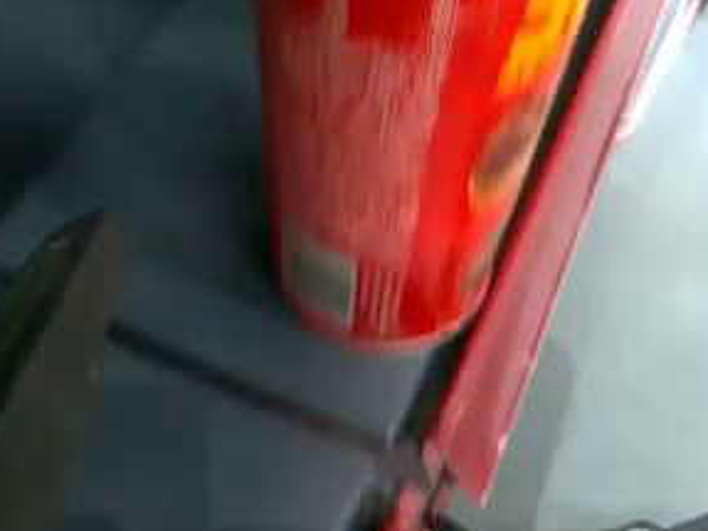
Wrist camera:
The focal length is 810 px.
Quick one: the spot at <35, 406> or the spot at <672, 248>, which is farther out from the camera?
Answer: spot at <672, 248>
Could you work out the distance between the spot at <620, 359> and the spot at <672, 248> in cm?
Answer: 23
Pick the farther one: the spot at <590, 524> or the spot at <608, 255>.
Answer: spot at <608, 255>
